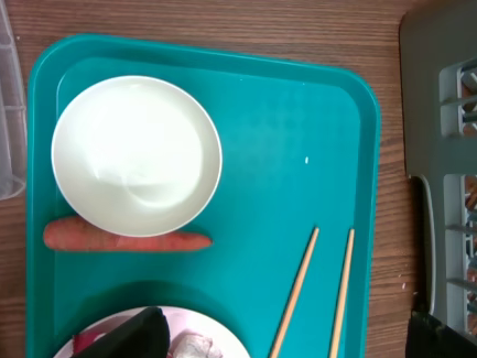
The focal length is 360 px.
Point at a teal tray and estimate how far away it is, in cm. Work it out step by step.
Location: (293, 110)
Opposite edges: (28, 205), (372, 228)
Size in pixels = √((372 - 28)² + (228 - 205)²) = 345 px
Real size ≈ 30.1 cm
Distance = focal length · real size / size in pixels = 360 · 30.1 / 345 = 31.4 cm
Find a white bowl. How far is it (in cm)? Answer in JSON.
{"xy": [137, 147], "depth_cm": 29.9}
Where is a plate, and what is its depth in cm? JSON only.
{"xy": [188, 321], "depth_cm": 31.4}
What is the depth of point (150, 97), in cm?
27.9
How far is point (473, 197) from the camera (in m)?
0.341
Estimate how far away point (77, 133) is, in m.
0.261
